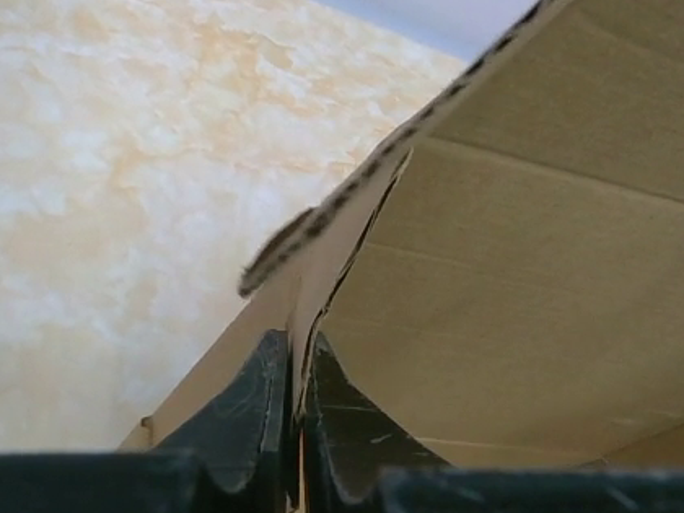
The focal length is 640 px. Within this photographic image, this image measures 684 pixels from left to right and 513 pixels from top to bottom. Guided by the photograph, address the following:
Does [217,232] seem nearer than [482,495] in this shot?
No

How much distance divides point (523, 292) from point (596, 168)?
5.0 centimetres

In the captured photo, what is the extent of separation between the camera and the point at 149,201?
0.361 meters

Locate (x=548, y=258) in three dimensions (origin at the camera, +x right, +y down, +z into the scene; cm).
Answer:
(5.8, 0.1, 18.5)

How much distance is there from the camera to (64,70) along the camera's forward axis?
14.73 inches

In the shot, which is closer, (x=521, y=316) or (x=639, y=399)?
(x=521, y=316)

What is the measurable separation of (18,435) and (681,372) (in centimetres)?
27.8

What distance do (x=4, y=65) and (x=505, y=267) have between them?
0.317m

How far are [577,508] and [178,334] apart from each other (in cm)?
31.5

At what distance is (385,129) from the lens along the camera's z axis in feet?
1.632

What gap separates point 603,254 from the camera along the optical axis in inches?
7.38

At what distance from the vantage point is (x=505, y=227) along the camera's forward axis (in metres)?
0.172

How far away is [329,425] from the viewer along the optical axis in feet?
0.292

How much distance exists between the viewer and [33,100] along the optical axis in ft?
1.160

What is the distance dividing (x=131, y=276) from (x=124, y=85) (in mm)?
134

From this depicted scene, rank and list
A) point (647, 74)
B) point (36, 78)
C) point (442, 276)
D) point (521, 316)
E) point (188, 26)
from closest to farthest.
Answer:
point (647, 74)
point (442, 276)
point (521, 316)
point (36, 78)
point (188, 26)

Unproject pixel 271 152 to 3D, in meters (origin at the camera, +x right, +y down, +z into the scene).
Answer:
(-0.048, -0.070, 0.427)

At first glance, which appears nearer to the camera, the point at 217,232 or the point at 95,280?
the point at 95,280

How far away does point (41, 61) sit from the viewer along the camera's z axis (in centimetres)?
36.9

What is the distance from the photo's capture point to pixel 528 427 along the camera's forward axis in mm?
285

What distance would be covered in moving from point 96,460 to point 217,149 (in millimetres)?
386

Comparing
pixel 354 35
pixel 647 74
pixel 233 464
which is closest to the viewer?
pixel 233 464

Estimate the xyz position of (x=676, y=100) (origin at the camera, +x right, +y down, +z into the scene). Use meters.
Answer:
(0.073, -0.034, 0.145)
